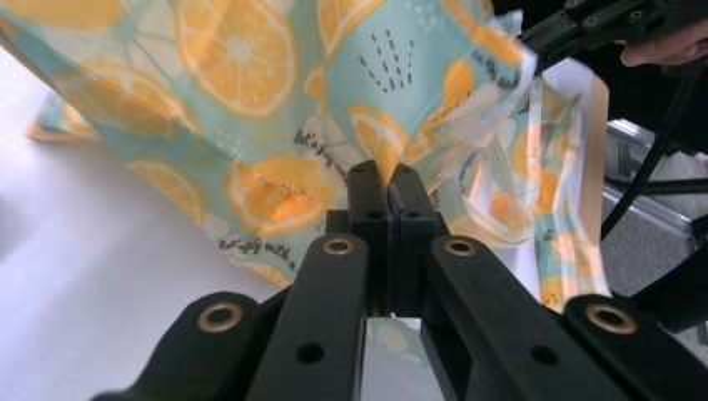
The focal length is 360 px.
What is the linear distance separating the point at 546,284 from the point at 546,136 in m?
0.13

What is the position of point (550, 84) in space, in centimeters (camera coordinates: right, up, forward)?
(18.6, 11.1, 34.2)

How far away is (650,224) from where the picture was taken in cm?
131.0

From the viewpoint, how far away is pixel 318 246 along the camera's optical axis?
7.9 centimetres

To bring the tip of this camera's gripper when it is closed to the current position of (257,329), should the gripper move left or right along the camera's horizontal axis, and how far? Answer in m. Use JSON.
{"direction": "left", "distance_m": 0.021}

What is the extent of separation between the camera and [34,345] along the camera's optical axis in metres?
0.15

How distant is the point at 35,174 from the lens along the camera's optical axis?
0.19 m

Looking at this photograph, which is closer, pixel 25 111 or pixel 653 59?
pixel 25 111

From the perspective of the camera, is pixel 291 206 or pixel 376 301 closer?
pixel 376 301

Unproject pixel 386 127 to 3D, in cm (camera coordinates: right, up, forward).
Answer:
(1.1, 2.4, 11.9)

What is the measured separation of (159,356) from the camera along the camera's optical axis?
0.05 m

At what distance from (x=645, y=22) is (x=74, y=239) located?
337 mm

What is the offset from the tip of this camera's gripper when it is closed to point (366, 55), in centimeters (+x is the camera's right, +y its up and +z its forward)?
(-0.1, 4.0, 0.3)

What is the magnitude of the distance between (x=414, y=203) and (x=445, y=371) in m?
0.04

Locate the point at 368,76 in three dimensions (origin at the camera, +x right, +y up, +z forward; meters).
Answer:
(0.004, 0.039, 0.114)

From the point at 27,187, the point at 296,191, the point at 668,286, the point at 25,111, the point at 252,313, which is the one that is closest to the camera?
the point at 252,313

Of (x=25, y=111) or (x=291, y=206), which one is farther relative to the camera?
(x=25, y=111)

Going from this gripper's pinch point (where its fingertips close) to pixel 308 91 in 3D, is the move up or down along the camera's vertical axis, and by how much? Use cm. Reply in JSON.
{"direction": "up", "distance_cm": 3.6}

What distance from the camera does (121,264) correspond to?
6.93 inches

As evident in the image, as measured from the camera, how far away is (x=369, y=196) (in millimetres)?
98

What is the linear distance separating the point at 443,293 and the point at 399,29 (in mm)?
78

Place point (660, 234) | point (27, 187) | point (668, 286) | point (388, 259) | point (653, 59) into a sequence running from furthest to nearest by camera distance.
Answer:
point (660, 234) → point (668, 286) → point (653, 59) → point (27, 187) → point (388, 259)

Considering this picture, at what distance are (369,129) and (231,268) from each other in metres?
0.11

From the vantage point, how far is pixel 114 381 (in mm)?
150

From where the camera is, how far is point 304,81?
132mm

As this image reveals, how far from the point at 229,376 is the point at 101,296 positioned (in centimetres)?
15.4

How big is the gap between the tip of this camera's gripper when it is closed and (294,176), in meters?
0.05
